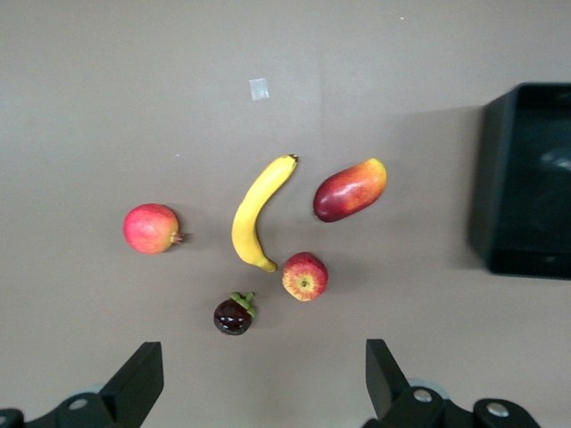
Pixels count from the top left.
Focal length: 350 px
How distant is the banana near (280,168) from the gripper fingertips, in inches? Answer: 14.5 inches
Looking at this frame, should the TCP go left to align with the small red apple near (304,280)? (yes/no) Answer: No
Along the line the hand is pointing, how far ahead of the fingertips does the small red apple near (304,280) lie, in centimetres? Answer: 34.5 centimetres
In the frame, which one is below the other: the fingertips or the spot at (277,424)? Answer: The spot at (277,424)
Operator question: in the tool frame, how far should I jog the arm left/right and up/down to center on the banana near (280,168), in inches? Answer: 0.1 inches to the left / 4.1 inches up
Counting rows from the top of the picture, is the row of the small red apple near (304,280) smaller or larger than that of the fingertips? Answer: Smaller
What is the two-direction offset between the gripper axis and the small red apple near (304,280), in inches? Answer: 1.3 inches to the right / 2.4 inches down
